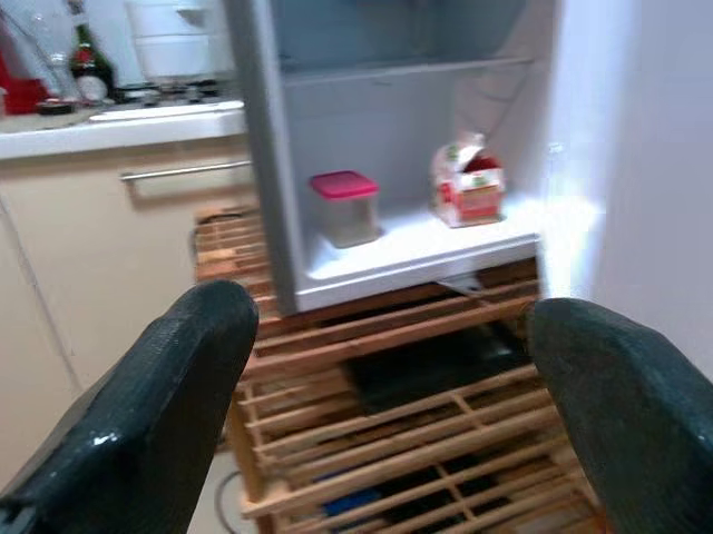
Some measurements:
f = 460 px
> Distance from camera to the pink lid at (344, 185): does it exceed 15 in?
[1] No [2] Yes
[2] Yes
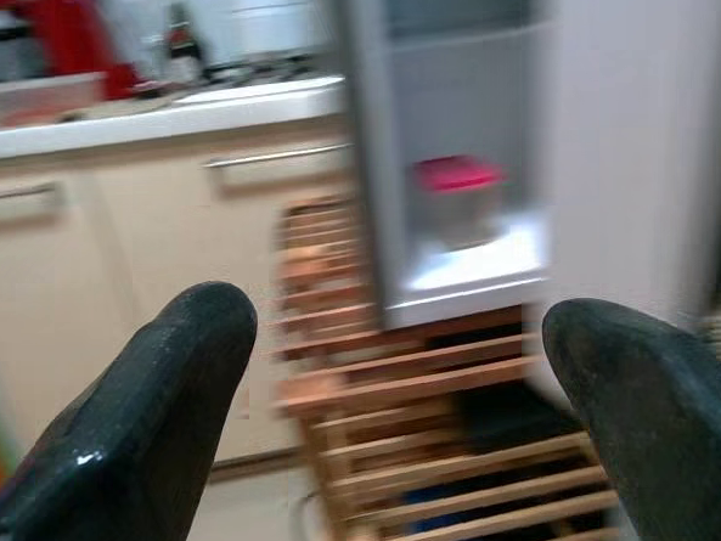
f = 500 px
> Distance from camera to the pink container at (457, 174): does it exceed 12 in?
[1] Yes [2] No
[1] Yes
